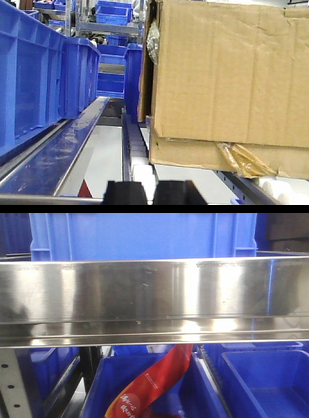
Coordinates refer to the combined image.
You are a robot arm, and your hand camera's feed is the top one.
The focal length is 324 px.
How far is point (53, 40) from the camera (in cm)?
52.1
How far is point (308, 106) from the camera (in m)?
0.363
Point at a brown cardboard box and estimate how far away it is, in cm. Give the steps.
Position in the image: (255, 80)
Opposite edges: (254, 174), (262, 5)
Size in pixels = sqrt((262 - 254)^2 + (174 - 5)^2) = 169 px
Real size: about 18.8 cm
Depth = focal length * real size / size in pixels = 324 * 18.8 / 169 = 36.0 cm
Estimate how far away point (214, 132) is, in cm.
36.9
